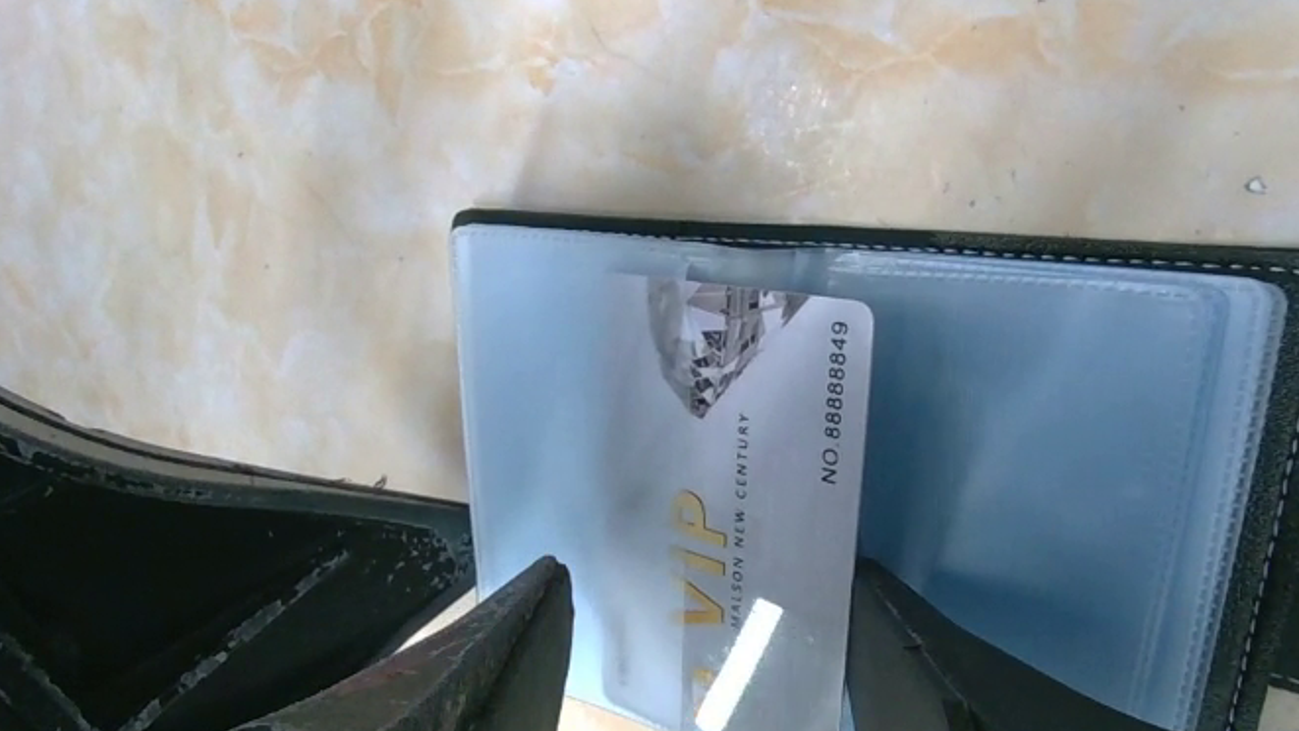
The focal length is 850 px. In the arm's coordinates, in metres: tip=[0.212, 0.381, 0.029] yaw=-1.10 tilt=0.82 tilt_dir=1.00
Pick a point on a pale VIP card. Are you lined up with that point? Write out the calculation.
Pale VIP card: pixel (730, 441)
Where the gripper would land if lowered vertically: (716, 569)
Gap right in the picture ≈ 0.003 m
Gap up in the picture ≈ 0.023 m
Picture right, in the arm's axes = (cos(yaw), sin(yaw)) = (cos(-1.10), sin(-1.10)) = (0.454, -0.891)
Picture up, in the arm's axes = (-sin(yaw), cos(yaw)) = (0.891, 0.454)
Move = gap right · picture right + gap up · picture up = 0.003 · (0.454, -0.891) + 0.023 · (0.891, 0.454) = (0.022, 0.008) m
Goal = tip + move = (0.212, 0.381) + (0.022, 0.008) = (0.234, 0.389) m
Distance to move = √(0.022² + 0.008²) = 0.023 m
Lined up (within 0.02 m)? 0.023 ≥ 0.02, so no
